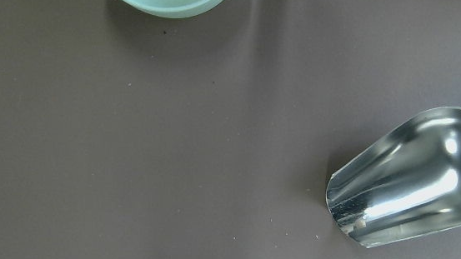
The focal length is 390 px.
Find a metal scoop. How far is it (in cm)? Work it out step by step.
Location: (436, 174)
Edges: (418, 115), (447, 228)
Size in pixels = sqrt((447 - 418)^2 + (228 - 115)^2) = 117 px
Actual size: about 9.8 cm
Distance from the camera = focal length * actual size / size in pixels = 390 * 9.8 / 117 = 32.7 cm
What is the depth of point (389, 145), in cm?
32.2
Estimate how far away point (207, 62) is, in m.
0.36
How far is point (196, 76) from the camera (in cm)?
35.6
